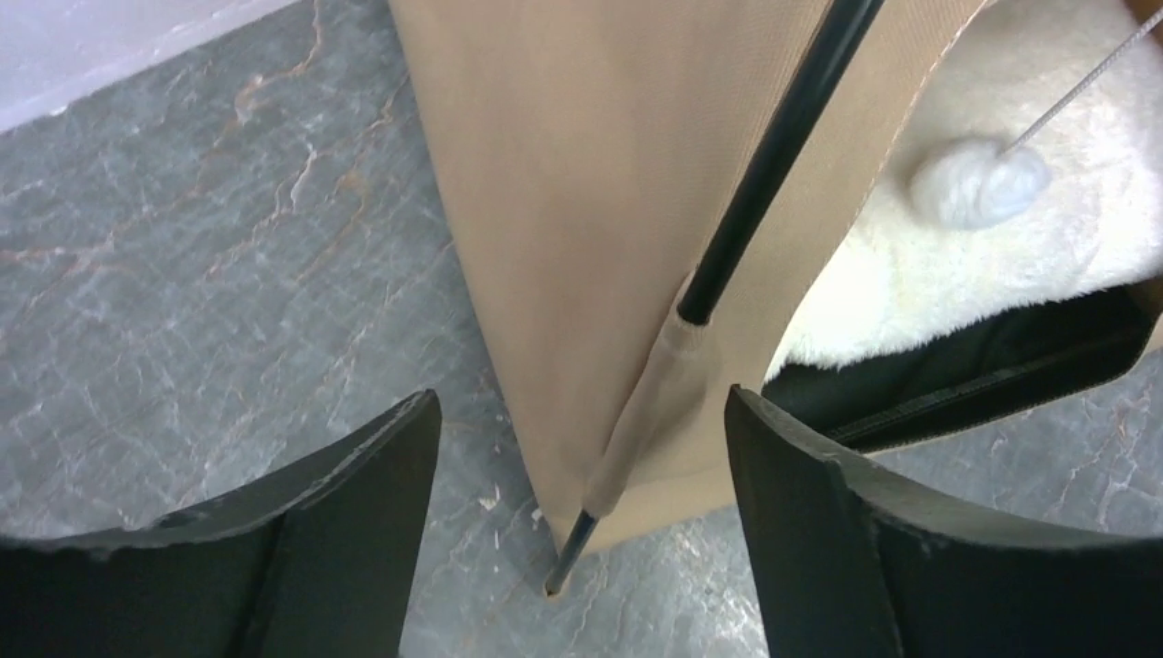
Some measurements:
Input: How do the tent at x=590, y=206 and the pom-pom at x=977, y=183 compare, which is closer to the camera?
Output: Pretty sure it's the tent.
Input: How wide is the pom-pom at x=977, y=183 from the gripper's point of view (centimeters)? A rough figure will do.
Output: roughly 5cm
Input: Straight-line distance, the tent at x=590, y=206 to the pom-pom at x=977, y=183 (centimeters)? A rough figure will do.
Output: It comes to 15cm.
